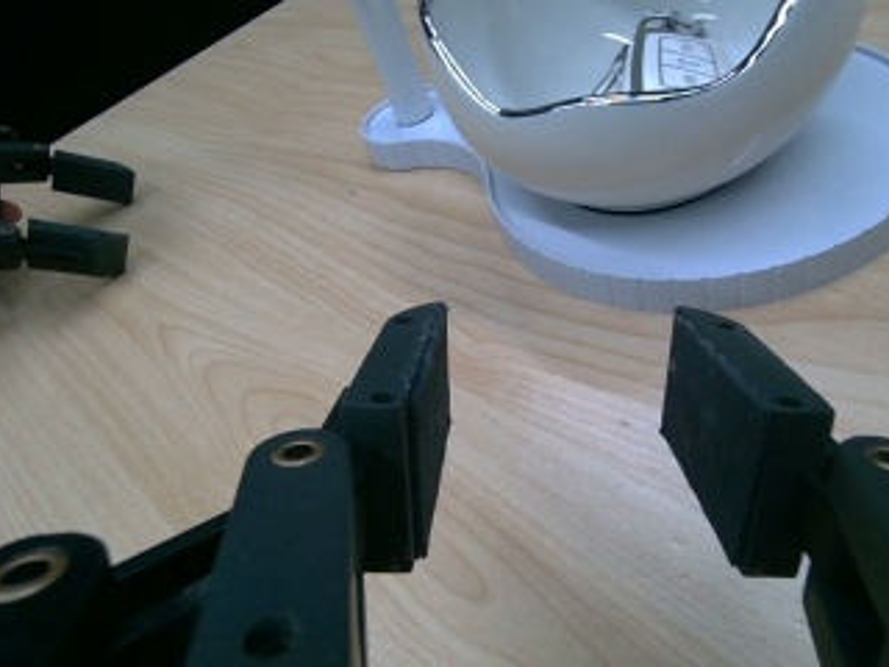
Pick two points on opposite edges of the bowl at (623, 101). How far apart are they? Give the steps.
True size ≈ 10.7 cm
Edges: (445, 105), (812, 105)
Apparent size = 812 − 445 = 367 px
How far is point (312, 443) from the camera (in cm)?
7.1
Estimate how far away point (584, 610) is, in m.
0.145
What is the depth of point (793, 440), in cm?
7.3
